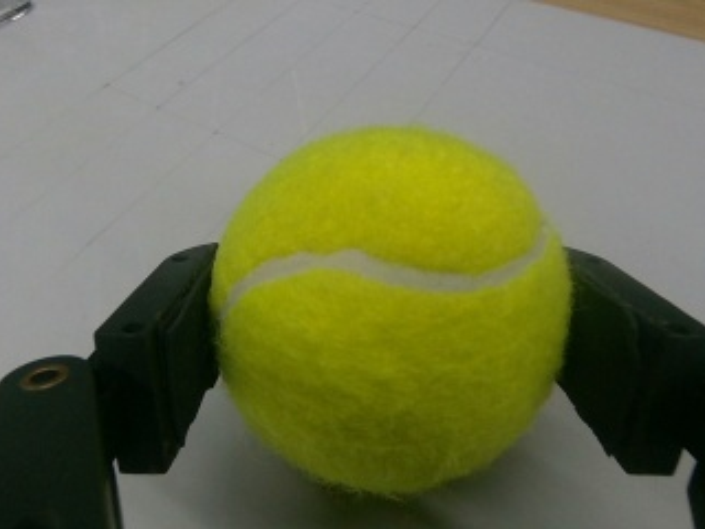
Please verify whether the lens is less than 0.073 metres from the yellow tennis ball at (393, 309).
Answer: Yes.
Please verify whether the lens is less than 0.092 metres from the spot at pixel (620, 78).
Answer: No.
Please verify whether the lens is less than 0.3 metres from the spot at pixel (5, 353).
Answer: Yes.
